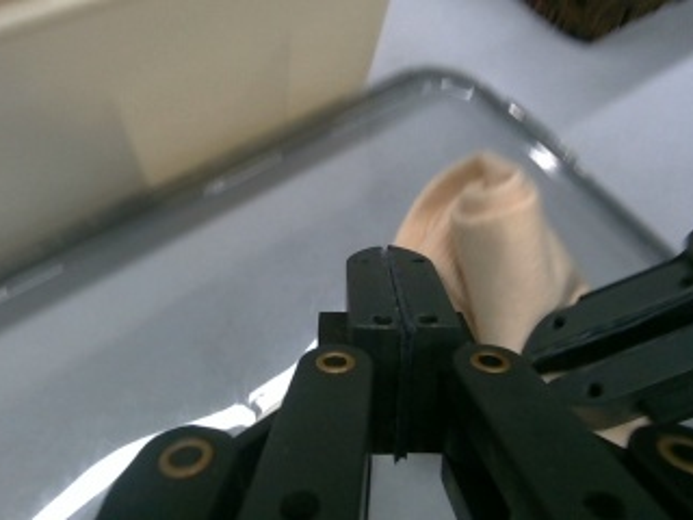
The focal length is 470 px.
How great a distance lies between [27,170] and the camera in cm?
12.3

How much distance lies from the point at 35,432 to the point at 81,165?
0.248 ft

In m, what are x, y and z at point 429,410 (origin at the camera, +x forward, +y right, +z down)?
(0.070, 0.012, 0.022)

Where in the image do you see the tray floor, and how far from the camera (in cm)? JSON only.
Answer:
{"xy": [202, 326], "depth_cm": 14.6}

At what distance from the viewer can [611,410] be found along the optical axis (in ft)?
0.296

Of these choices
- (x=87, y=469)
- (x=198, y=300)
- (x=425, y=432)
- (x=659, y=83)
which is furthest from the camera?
(x=659, y=83)

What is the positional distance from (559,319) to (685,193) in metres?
0.139

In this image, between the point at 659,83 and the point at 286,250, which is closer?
the point at 286,250

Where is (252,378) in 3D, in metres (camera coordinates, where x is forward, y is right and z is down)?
(0.140, -0.028, 0.035)

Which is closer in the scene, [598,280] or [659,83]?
[598,280]

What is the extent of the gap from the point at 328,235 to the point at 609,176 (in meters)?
0.122

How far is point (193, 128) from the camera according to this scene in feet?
0.499

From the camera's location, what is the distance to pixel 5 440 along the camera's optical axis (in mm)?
125

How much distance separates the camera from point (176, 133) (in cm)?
14.8

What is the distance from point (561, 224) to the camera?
180 mm

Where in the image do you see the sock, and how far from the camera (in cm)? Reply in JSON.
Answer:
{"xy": [494, 228], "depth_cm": 9.4}

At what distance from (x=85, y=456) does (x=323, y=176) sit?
11.8 cm

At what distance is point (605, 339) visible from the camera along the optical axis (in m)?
0.098

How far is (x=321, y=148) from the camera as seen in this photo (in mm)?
184
